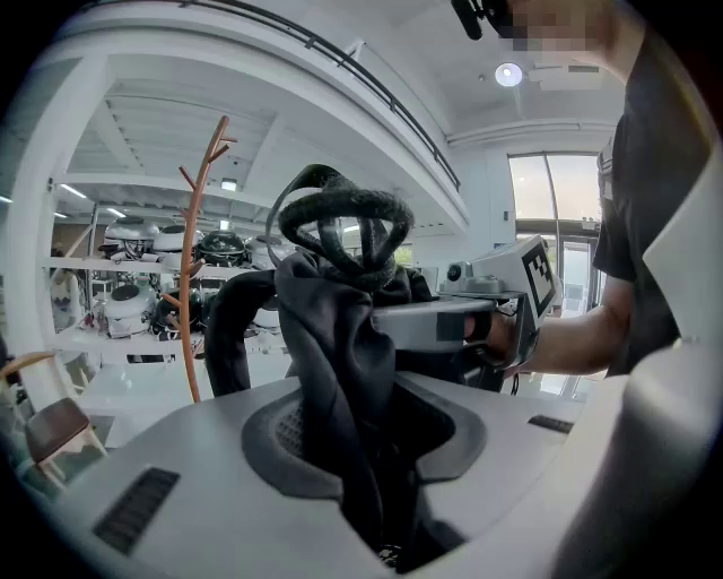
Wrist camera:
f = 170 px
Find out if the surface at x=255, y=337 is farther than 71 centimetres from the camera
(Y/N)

Y

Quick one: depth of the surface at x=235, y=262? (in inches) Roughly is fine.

39 inches

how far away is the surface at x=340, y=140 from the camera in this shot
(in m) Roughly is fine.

1.46 metres

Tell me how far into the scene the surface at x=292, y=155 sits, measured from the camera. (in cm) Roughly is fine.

184 centimetres

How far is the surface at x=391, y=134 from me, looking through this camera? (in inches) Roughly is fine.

59 inches

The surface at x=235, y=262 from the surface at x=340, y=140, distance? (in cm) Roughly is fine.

159 centimetres

